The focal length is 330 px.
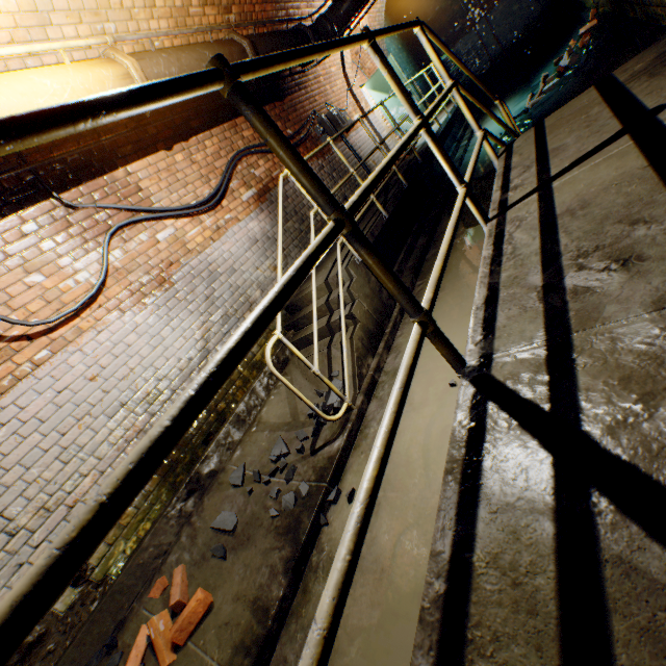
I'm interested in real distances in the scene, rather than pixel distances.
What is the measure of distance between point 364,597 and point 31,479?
2.73 meters

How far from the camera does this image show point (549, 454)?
0.83 m

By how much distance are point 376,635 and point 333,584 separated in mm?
1592

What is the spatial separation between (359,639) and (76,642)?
89.3 inches

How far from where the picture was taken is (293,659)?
1.99 metres

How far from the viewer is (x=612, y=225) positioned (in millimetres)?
1280

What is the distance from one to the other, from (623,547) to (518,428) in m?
0.35

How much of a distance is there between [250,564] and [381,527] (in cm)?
117

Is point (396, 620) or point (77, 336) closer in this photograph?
point (396, 620)

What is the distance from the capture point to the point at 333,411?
11.1 ft

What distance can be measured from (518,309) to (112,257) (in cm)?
387

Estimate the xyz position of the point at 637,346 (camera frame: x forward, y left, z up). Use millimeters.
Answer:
(875, -800, -34)

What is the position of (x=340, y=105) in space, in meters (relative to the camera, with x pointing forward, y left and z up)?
(7.96, -0.19, 5.43)

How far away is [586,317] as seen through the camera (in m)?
1.05

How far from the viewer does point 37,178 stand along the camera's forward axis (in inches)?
121

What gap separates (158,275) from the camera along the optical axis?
384 cm

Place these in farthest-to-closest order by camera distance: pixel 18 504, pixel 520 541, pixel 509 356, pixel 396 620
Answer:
pixel 18 504, pixel 396 620, pixel 509 356, pixel 520 541

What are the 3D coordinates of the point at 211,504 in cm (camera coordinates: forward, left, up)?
(323, 117, -166)

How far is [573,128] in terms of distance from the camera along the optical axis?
2238 millimetres

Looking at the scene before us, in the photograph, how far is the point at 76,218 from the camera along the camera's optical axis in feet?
11.0

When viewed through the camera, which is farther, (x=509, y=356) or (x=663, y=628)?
(x=509, y=356)

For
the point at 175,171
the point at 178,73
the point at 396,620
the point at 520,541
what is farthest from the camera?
the point at 175,171

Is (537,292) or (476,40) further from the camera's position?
(476,40)
